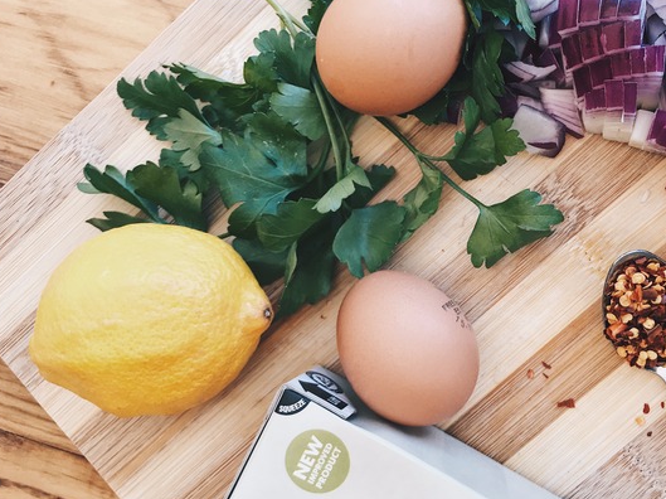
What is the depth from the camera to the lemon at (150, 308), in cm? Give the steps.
Edge pixels: (34, 318), (273, 318)
True span across the view ≈ 7.3 cm
Span in the image = 273 - 34 = 239 px
Focal length ≈ 700 px
Distance = focal length * true span / span in the image = 700 * 7.3 / 239 = 21.4 cm
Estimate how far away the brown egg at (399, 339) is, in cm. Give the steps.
Edge pixels: (407, 272), (407, 425)
True span across the view ≈ 4.8 cm
Span in the image = 425 - 272 = 153 px
Distance = focal length * true span / span in the image = 700 * 4.8 / 153 = 22.0 cm
